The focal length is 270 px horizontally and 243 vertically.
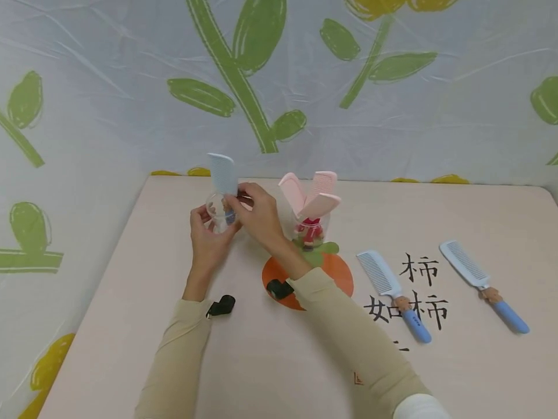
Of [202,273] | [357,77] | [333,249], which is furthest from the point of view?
[333,249]

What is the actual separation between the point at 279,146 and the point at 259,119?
84 mm

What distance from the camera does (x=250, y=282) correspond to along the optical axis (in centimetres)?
56.9

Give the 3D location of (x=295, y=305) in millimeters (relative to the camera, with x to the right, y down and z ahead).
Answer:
(26, 172, 446)

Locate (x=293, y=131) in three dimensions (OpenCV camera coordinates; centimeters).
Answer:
(3.0, -17.3, 55.1)

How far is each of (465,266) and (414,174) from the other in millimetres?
249

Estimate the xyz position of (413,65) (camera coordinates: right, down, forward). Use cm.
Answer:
(20.7, -24.1, 41.2)

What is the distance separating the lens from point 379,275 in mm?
540

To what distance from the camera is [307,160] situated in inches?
24.65

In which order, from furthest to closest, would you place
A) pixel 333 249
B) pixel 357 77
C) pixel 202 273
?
pixel 333 249 → pixel 202 273 → pixel 357 77

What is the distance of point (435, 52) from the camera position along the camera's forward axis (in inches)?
15.38

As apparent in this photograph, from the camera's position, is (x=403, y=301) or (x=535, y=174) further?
(x=535, y=174)

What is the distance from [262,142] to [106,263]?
1.463ft

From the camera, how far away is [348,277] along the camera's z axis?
0.551 metres

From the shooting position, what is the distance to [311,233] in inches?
22.24

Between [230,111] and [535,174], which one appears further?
[535,174]

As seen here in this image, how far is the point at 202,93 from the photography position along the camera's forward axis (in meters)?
0.497

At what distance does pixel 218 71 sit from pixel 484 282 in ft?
2.116

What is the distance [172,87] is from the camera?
0.481m

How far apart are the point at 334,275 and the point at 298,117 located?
0.350m

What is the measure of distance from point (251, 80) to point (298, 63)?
0.300ft

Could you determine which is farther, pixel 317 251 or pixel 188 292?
pixel 317 251

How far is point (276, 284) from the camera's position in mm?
469
